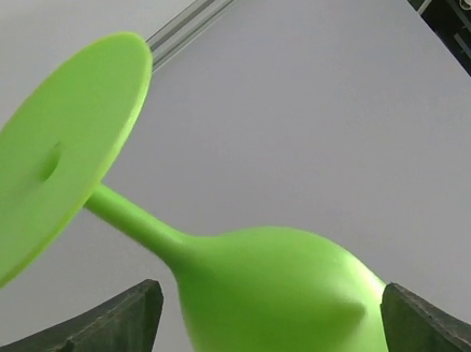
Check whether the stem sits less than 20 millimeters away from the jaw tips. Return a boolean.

False

